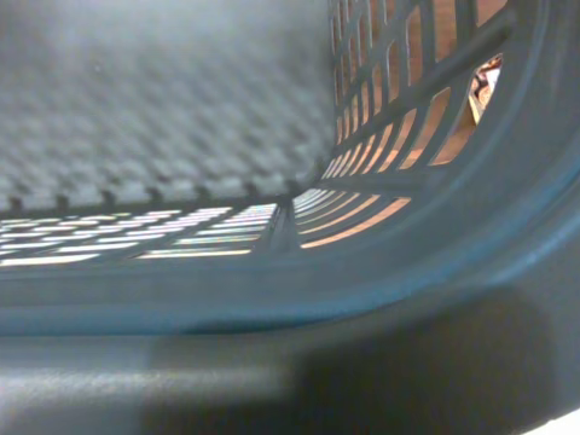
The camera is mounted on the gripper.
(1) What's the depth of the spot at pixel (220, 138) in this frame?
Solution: 29.2 cm
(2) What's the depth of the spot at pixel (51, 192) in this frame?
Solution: 29.7 cm
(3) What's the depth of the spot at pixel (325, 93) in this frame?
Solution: 29.0 cm
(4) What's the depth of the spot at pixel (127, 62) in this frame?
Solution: 29.6 cm
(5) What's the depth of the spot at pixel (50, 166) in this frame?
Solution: 29.7 cm
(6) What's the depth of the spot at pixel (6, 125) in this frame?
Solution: 29.9 cm
